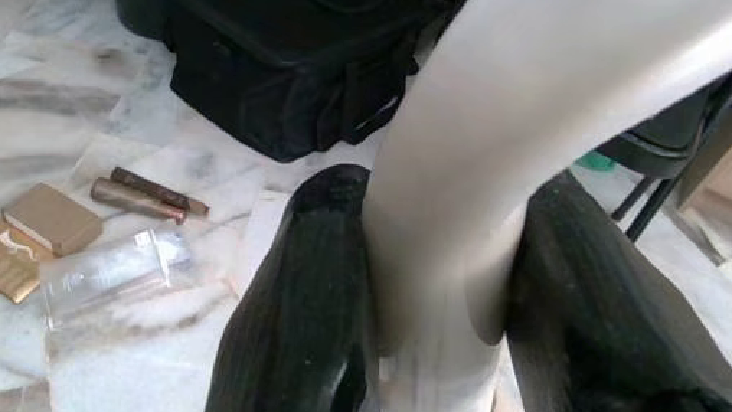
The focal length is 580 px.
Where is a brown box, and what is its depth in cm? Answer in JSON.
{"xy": [58, 222], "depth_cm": 86.1}
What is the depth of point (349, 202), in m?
0.08
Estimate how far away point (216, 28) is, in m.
0.99
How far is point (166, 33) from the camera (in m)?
1.27
